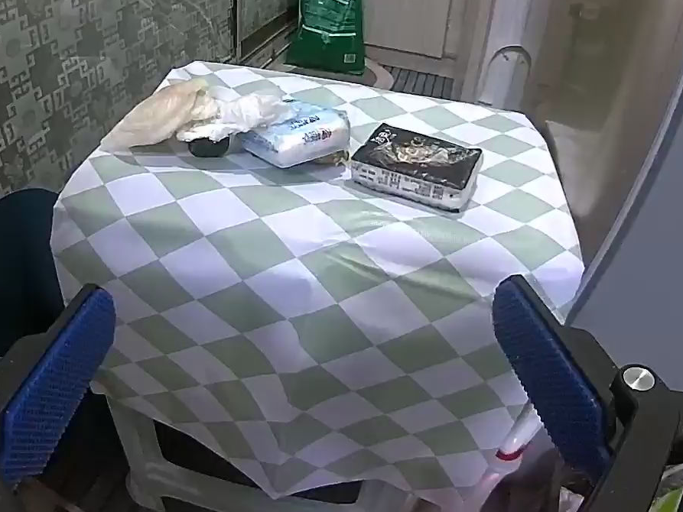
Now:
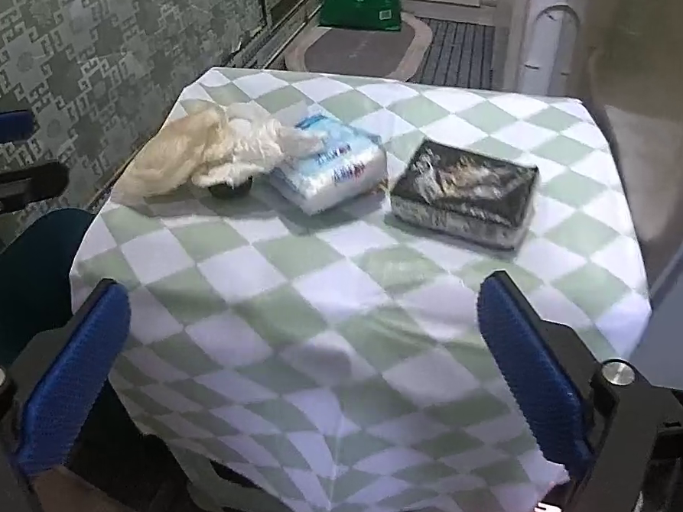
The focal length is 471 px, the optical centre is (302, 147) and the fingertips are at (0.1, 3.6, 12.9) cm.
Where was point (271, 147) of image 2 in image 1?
[251, 110]
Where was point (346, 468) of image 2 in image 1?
[299, 413]
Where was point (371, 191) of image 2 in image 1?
[334, 161]
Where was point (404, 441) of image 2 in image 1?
[357, 385]
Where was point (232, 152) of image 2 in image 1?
[215, 114]
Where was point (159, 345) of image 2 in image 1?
[132, 277]
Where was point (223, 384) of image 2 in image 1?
[188, 321]
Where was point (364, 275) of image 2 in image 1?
[327, 218]
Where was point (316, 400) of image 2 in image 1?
[275, 335]
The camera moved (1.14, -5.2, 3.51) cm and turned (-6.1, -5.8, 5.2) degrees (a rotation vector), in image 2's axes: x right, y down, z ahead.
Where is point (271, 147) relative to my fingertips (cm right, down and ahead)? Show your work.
Same point in image 1: (251, 110)
Lens distortion: small
Corrected for the turn = (251, 110) rotated by (6.1, 5.8, -5.2) degrees = (293, 62)
Shift in y = 62 − 147 = -85 px
Pixels from centre = 62 − 147 = -85 px
Depth = (focal length × move down − pixels from centre × move ahead) / shift = (471 × (-5.2) − (-85) × 3.51) / (-85) = (-2449.2 − (-298.35)) / (-85) = -2150.85 / (-85) = 25.3 cm
Right of the camera = (x − centre x) × depth / focal length = (271 − 302) × 25.3 / 471 = -1.7 cm
Down from the camera = (y − centre y) × depth / focal length = (147 − 147) × 25.3 / 471 = 0.0 cm
Offset = (right, down, depth) − fingertips = (-1.7, 0.0, 25.3) − (0.1, 3.6, 12.9) = (-1.8, -3.6, 12.4) cm
Is that point where the fingertips would close? no
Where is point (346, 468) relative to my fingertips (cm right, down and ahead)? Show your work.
Same point in image 1: (299, 413)
Lens distortion: too large to triangulate
Depth ≈ 20.9 cm
Right of the camera ≈ 2.4 cm
Down from the camera ≈ 17.3 cm
Offset = (right, down, depth) − fingertips = (2.4, 17.3, 20.9) − (0.1, 3.6, 12.9) = (2.3, 13.7, 8.0) cm
Is that point where the fingertips would close? no
